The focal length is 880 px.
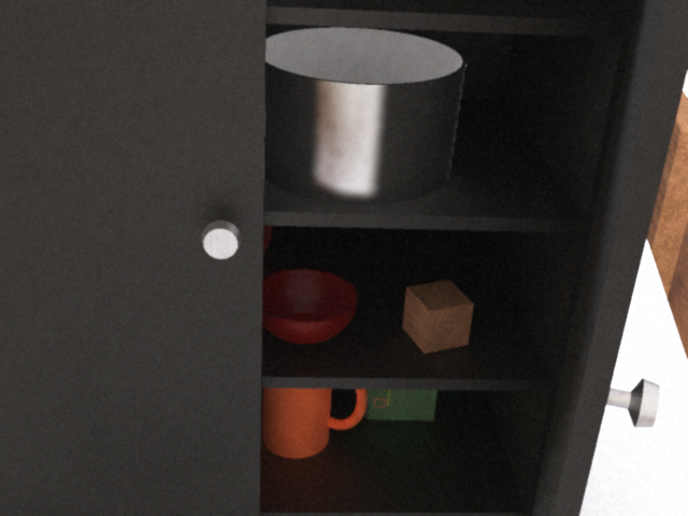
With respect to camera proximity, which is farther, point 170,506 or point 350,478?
point 350,478

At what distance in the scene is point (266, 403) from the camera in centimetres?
85.2

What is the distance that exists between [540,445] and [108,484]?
0.38 meters

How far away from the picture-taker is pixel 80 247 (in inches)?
25.33

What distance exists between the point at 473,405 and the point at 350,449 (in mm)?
156

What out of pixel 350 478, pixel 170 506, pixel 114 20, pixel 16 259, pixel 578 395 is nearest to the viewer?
pixel 578 395

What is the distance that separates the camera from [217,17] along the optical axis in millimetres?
571

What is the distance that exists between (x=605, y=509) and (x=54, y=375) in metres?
0.52

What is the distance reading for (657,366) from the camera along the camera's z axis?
1060mm

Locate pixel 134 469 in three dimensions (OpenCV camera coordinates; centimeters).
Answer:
(-17.7, 17.9, 74.5)

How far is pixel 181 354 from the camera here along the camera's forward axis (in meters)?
0.69

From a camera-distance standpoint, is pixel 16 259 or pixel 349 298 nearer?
pixel 16 259

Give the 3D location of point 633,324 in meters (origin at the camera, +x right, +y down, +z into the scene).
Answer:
(0.376, 0.086, 1.142)

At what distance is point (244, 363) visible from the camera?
0.70m

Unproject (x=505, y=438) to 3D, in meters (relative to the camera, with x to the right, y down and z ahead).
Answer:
(0.164, 0.182, 0.890)

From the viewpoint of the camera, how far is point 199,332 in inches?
26.92

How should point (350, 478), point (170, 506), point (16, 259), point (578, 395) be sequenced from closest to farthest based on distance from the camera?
point (578, 395) < point (16, 259) < point (170, 506) < point (350, 478)

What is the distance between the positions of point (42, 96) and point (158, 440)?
30.0 cm

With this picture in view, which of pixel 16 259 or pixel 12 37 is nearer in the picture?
pixel 12 37

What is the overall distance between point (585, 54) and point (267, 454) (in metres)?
0.47

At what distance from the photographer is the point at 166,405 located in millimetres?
715

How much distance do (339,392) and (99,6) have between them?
0.52m

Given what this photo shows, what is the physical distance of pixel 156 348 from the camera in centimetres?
68.9
